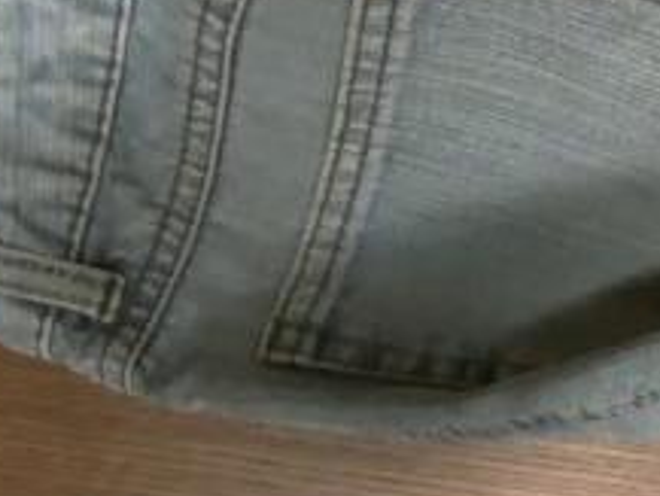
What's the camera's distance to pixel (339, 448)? Approximately 0.297 m
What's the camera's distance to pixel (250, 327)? Approximately 0.289 m
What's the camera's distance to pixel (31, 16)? Approximately 0.279 m
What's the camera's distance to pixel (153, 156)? Approximately 0.283 m
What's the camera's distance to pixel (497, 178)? Approximately 0.269 m
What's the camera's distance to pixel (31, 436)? Approximately 0.311 m
